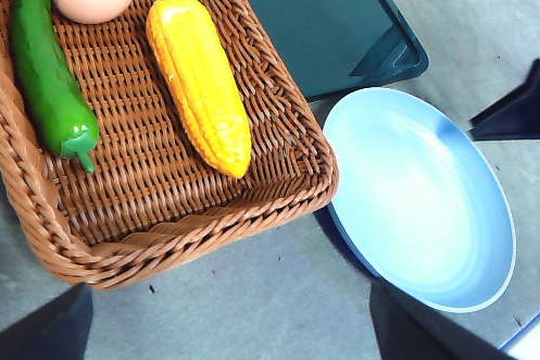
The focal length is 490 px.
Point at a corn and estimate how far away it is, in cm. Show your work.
Position in the image: (200, 83)
Edge pixels: (174, 99), (232, 75)
Size in the image = sqrt((232 - 174)^2 + (99 - 75)^2) = 63 px
Actual size: about 4.2 cm
Distance from the camera = focal length * actual size / size in the image = 490 * 4.2 / 63 = 32.7 cm
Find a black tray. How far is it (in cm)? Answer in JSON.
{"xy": [323, 16], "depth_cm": 50.0}
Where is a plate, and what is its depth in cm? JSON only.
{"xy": [421, 200], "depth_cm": 43.8}
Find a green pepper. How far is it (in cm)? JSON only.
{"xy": [44, 60], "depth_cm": 29.2}
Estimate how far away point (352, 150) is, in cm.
43.0
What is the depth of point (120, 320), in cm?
28.4
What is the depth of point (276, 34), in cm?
45.7
